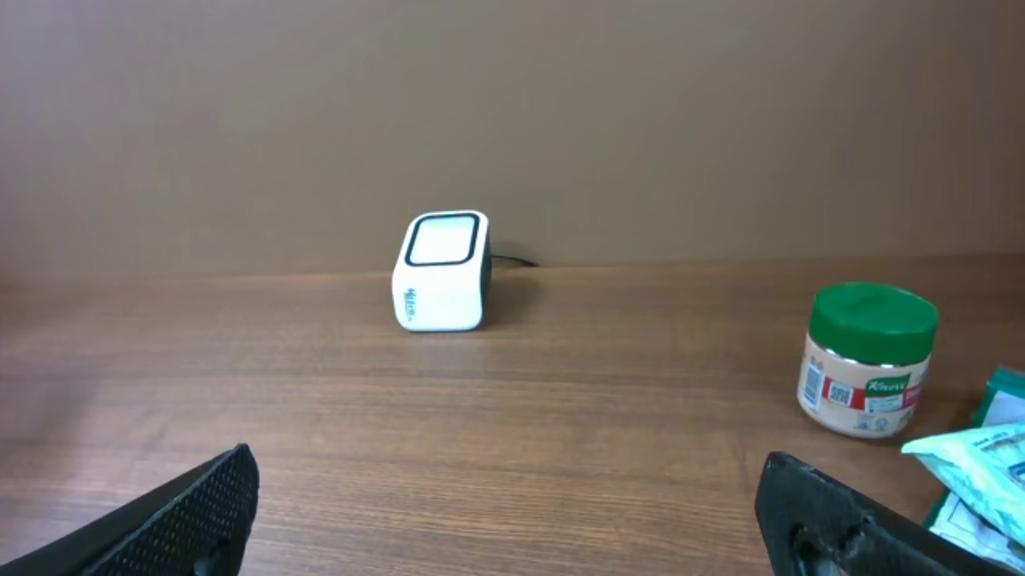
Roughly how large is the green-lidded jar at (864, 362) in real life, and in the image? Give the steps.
Physical span ≈ 9.8 cm
Opposite edges: (850, 434), (881, 286)
Span in the image = sqrt((881 - 850)^2 + (434 - 286)^2) = 151 px
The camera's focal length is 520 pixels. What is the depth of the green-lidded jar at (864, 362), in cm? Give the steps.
Distance from the camera = focal length * physical span / span in the image = 520 * 9.8 / 151 = 33.7 cm
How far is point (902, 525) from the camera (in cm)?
6.6
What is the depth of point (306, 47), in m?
0.575
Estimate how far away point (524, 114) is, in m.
0.569
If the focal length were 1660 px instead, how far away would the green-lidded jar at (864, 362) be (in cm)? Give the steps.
Distance from the camera = focal length * physical span / span in the image = 1660 * 9.8 / 151 = 107.7 cm
